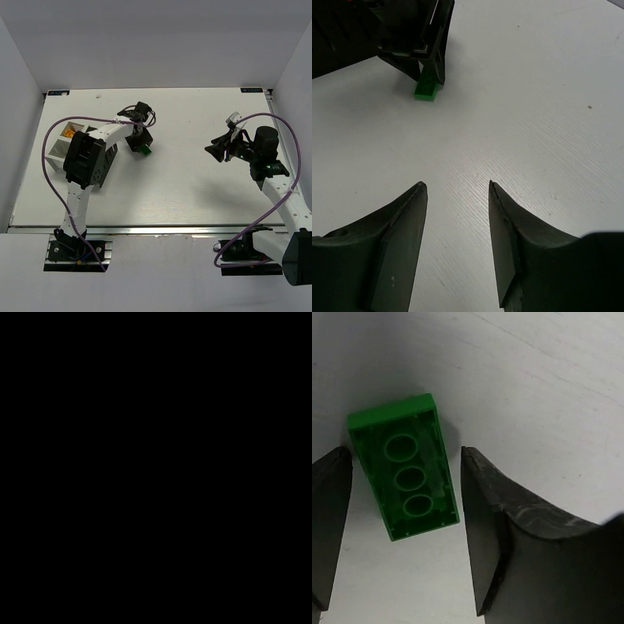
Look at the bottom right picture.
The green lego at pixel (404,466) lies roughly 5mm from the fingertips.
